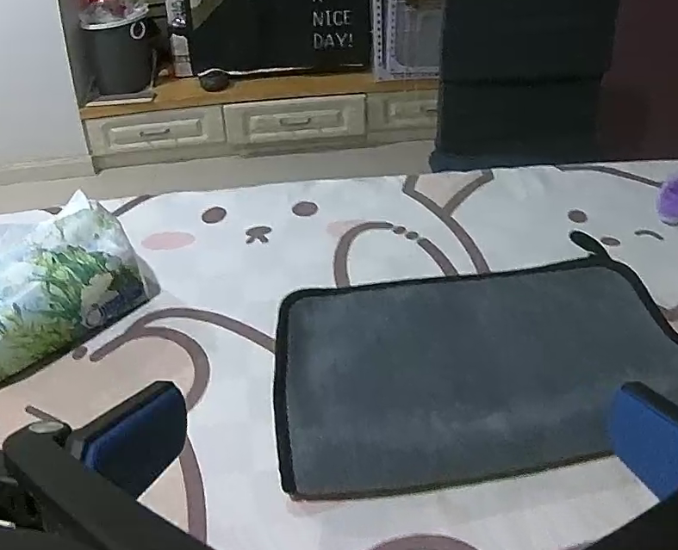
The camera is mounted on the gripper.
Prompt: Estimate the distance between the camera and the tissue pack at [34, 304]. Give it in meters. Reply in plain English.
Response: 0.434 m or so.

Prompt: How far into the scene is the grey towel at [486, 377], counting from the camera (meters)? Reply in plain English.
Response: Close to 0.428 m.

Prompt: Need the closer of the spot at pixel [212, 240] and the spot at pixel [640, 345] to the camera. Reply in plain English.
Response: The spot at pixel [640, 345].

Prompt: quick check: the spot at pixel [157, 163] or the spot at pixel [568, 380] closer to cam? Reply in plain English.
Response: the spot at pixel [568, 380]

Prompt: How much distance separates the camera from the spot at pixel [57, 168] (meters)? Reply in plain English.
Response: Estimated at 2.176 m.

